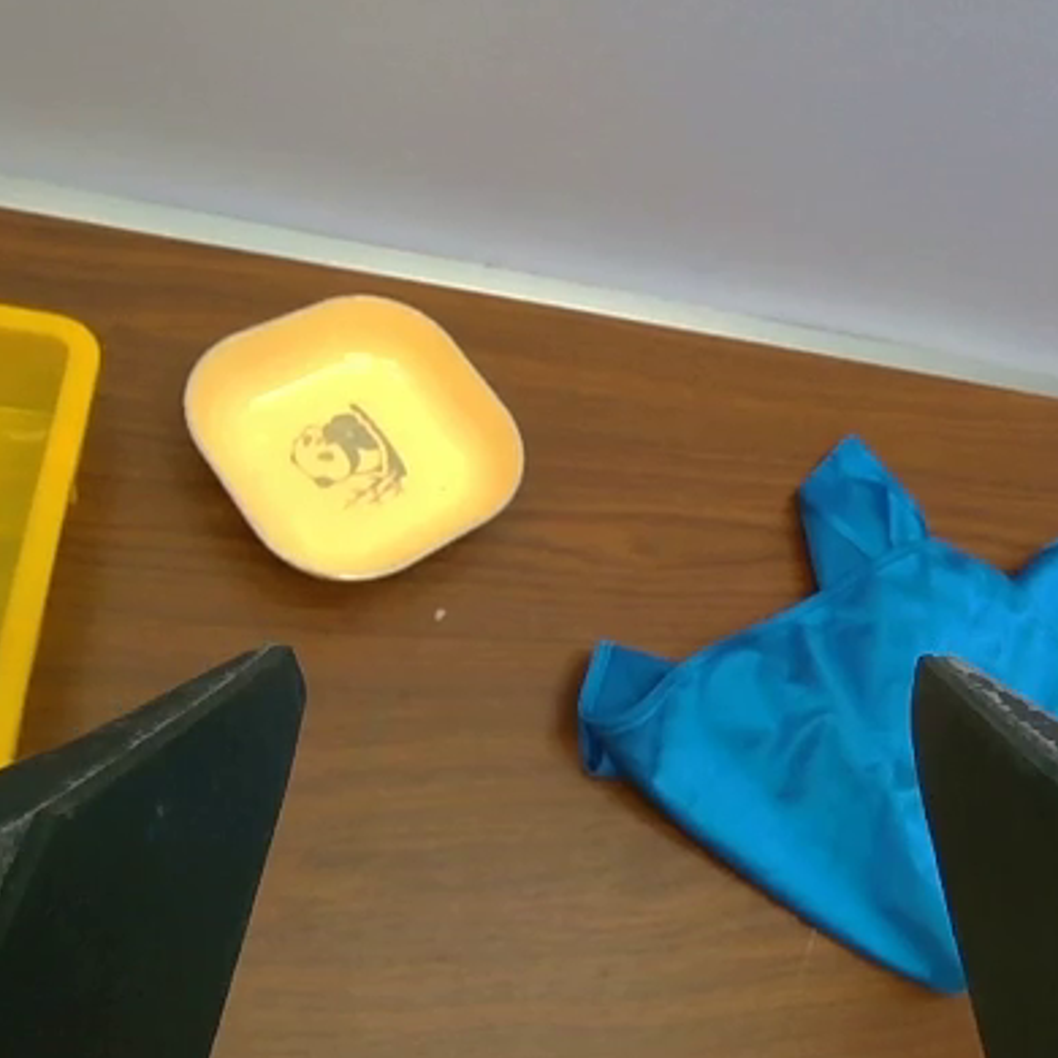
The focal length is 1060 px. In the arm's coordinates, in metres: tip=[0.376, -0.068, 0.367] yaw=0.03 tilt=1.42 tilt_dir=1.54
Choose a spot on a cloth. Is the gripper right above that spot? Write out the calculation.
Cloth: at (771, 744)
Spot straight below the gripper: (311, 997)
Error right in the picture ~ 0.203 m
Error up in the picture ~ 0.125 m
Picture right, in the arm's axes = (cos(yaw), sin(yaw)) = (cos(0.03), sin(0.03)) = (1.000, 0.030)
Picture up, in the arm's axes = (-sin(yaw), cos(yaw)) = (-0.030, 1.000)
Move = error right * picture right + error up * picture up = 0.203 * (1.000, 0.030) + 0.125 * (-0.030, 1.000) = (0.199, 0.131) m
New position = tip + move = (0.376, -0.068) + (0.199, 0.131) = (0.575, 0.063) m
Length of the move = sqrt(0.199**2 + 0.131**2) = 0.238 m
Lined up (within 0.02 m)? 0.238 >= 0.02, so no
